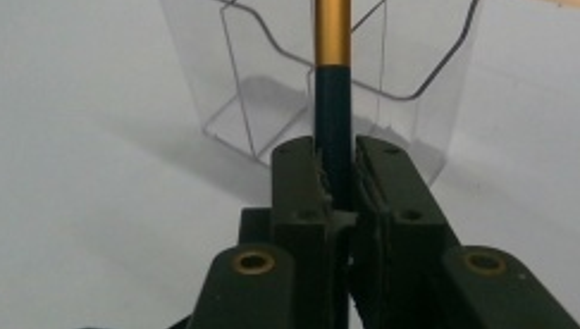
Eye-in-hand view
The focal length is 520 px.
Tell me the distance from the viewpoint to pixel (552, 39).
Around 32.1 centimeters.
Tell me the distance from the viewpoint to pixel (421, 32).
Around 22.6 centimeters.
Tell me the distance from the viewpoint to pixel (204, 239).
Around 25.0 centimeters.
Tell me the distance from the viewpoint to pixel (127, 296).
Around 23.4 centimeters.
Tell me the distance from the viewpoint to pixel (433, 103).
Around 19.6 centimeters.
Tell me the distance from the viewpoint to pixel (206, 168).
Around 27.9 centimeters.
